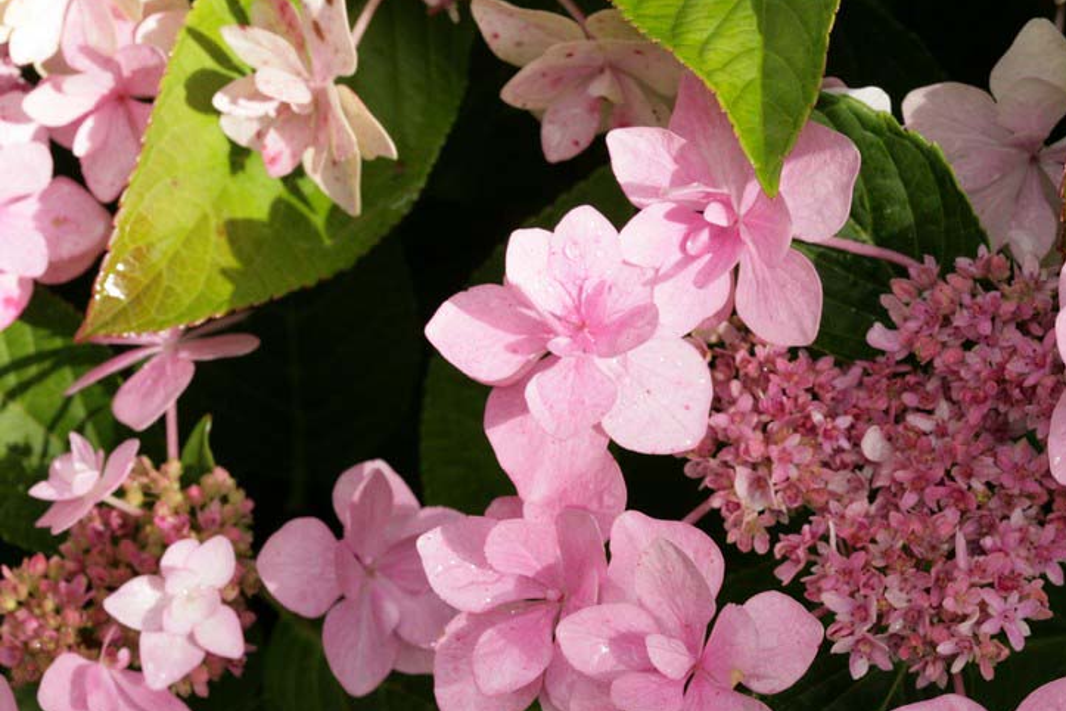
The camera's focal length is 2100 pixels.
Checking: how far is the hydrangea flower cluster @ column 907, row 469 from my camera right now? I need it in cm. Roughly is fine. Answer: 32 centimetres
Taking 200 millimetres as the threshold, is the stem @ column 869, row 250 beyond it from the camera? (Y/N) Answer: Y
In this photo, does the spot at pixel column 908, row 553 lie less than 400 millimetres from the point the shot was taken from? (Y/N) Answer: Y
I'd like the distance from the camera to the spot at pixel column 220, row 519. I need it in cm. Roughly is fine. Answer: 38 centimetres
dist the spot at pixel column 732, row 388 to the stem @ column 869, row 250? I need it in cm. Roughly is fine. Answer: 3 centimetres
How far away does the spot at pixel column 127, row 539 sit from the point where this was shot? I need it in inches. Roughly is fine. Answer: 15 inches
